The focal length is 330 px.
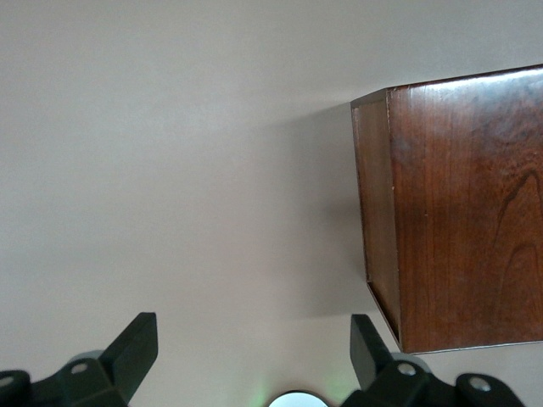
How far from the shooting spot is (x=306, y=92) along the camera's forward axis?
566 mm

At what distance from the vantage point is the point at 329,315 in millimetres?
661

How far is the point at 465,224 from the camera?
392 mm

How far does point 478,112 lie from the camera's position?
1.190 feet

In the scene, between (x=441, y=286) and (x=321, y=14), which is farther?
(x=321, y=14)

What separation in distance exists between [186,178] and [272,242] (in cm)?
20.3

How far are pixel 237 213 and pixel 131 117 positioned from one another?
256 mm

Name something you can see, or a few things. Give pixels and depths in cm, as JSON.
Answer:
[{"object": "box", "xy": [458, 212], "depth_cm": 38.9}]

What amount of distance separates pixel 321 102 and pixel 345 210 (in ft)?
0.655

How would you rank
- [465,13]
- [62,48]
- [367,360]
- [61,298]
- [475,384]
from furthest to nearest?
[61,298], [62,48], [465,13], [367,360], [475,384]

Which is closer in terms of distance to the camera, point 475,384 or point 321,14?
point 475,384

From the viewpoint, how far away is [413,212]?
0.391m

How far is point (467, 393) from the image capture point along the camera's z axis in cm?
9.3

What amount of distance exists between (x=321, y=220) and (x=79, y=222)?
47.0 cm

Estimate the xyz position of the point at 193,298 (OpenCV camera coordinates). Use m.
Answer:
(-0.163, 0.184, 0.665)

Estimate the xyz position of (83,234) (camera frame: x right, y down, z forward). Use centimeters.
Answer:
(-37.6, 5.4, 64.4)

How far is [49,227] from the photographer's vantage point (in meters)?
0.643

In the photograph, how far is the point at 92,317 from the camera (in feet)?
2.246
